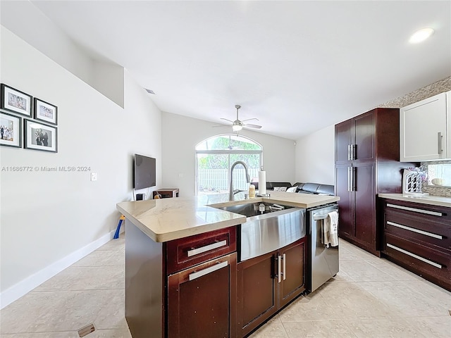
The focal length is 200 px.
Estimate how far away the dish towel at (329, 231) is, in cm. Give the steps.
Edge pixels: (330, 211), (330, 246)
Actual size ≈ 33.8 cm
Apparent size = 246 − 211 = 35 px
Distance = focal length × actual size / apparent size = 200 × 33.8 / 35 = 193.1 cm
